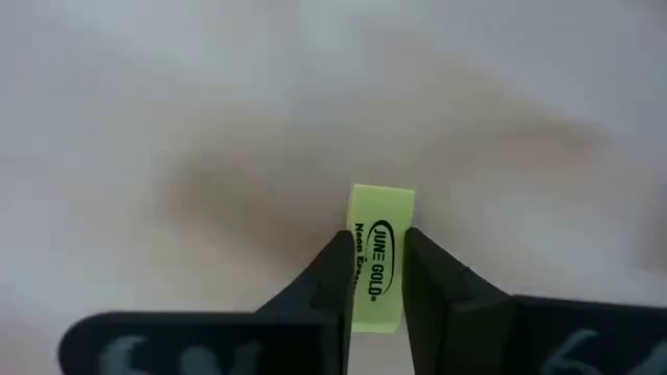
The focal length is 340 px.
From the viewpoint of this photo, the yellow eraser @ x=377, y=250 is 10.9 centimetres away.
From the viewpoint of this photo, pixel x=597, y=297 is 12.4 centimetres away.
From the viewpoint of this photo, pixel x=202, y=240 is 11.7 centimetres away.
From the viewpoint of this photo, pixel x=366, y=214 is 11.0 centimetres away.
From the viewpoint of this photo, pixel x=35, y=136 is 11.1 centimetres away.
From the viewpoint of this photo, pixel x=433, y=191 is 11.7 centimetres away.
